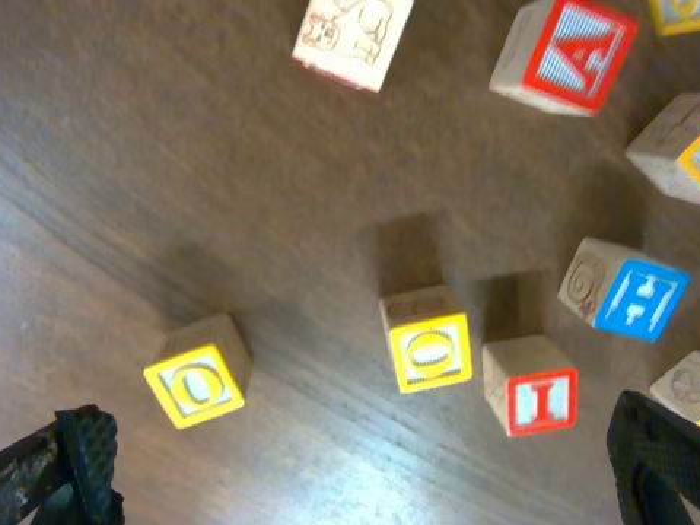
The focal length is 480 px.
<question>Would you mind estimating how wide the yellow cube at x=423, y=312 is?
1) 1.6 cm
2) 3.1 cm</question>
<answer>2</answer>
